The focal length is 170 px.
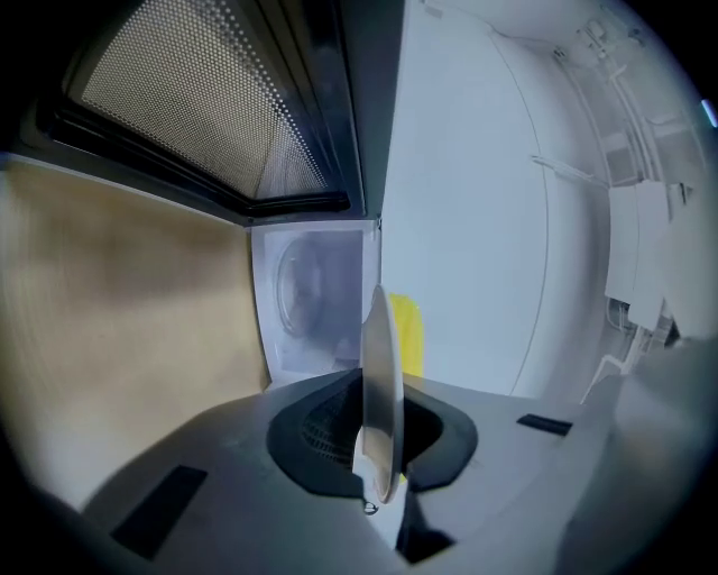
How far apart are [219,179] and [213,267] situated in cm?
12.9

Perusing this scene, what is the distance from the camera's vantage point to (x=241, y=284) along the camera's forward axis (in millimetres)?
259

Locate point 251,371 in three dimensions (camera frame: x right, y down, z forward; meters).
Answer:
(-0.207, 0.161, 0.269)

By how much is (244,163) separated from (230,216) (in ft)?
0.358

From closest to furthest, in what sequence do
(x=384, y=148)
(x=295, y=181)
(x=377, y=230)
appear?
(x=384, y=148) < (x=295, y=181) < (x=377, y=230)

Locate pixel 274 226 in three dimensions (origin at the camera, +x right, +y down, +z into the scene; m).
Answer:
(-0.141, -0.098, 0.249)

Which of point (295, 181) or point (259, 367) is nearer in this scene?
point (295, 181)

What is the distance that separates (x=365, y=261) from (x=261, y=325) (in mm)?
225

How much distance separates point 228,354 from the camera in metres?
0.217

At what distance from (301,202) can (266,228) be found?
105 millimetres

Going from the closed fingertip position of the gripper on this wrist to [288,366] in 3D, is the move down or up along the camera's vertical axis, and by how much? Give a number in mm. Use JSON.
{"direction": "down", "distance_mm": 108}

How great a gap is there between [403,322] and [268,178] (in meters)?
0.186

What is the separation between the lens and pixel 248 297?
0.276 meters

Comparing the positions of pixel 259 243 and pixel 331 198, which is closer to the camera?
pixel 331 198

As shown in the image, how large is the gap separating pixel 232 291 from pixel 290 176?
205 millimetres

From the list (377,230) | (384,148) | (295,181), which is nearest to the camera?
(384,148)

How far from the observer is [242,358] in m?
0.250

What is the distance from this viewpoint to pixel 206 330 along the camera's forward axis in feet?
0.596

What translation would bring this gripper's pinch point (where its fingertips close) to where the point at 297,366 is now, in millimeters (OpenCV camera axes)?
(-134, 107, 199)

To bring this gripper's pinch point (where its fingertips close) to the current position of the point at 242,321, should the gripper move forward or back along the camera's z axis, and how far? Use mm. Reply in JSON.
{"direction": "forward", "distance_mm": 149}

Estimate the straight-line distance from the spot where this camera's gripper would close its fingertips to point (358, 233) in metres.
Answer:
0.200

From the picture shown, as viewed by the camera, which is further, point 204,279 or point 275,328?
point 275,328

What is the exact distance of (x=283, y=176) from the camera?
0.142 metres

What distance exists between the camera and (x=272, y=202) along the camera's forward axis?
19.2cm

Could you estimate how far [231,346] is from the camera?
0.227m

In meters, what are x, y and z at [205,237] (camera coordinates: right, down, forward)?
(-0.211, -0.067, 0.178)

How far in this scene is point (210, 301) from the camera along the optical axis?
0.627 feet
